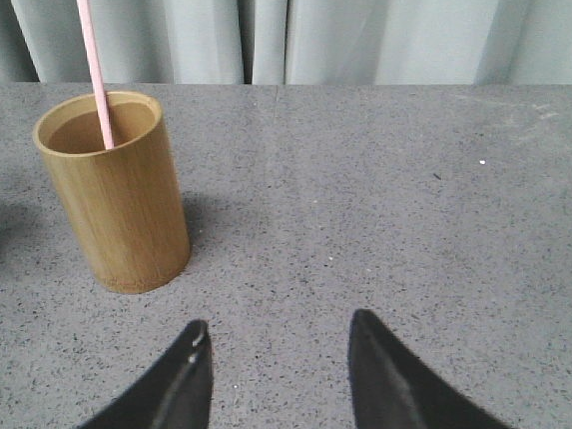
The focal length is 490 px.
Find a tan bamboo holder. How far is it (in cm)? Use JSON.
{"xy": [118, 193], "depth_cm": 30.9}
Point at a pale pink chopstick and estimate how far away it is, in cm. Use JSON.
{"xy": [83, 21], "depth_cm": 31.7}
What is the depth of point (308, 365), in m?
0.327
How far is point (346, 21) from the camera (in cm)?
58.9
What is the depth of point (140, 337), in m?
0.346
